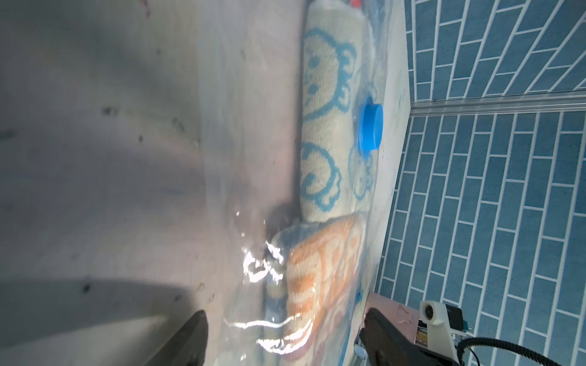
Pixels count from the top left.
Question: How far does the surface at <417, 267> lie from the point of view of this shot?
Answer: Somewhere near 65.7 centimetres.

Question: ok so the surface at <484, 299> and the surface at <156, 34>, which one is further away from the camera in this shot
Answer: Farther: the surface at <484, 299>

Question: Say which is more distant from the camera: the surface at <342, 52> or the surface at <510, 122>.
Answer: The surface at <510, 122>.

